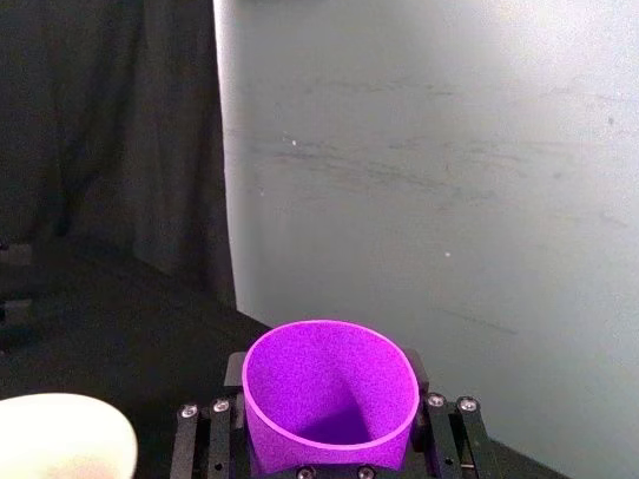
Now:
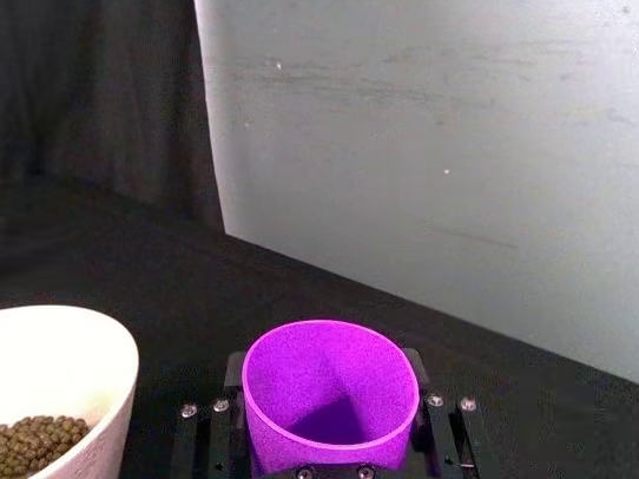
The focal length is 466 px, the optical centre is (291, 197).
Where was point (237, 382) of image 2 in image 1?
on the gripper
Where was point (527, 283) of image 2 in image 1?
[526, 370]
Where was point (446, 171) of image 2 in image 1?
[447, 254]
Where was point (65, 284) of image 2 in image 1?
[80, 355]
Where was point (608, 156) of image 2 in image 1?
[601, 253]
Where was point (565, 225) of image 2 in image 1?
[562, 316]
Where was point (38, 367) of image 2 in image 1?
[49, 451]
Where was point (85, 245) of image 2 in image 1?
[101, 314]
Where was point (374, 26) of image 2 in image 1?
[382, 115]
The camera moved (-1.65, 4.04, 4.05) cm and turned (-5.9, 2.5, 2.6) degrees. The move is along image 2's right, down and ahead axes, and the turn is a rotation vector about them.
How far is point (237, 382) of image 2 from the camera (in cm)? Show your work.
In image 1: it moves with the camera, so can't triangulate
Depth by eye: about 14.5 cm
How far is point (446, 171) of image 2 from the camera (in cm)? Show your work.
In image 1: (447, 254)
Lens distortion: small
Without the rotation = (447, 254) rotated by (5.9, -2.5, -2.6) degrees = (425, 199)
Parallax in y = 199 - 171 = 28 px
Pixels from centre = 199 - 197 = 2 px
Depth = (focal length * move down - pixels from centre * move ahead) / parallax = (466 * 4.04 - 2 * 4.05) / 28 = (1882.64 - 8.1) / 28 = 1874.54 / 28 = 66.9 cm
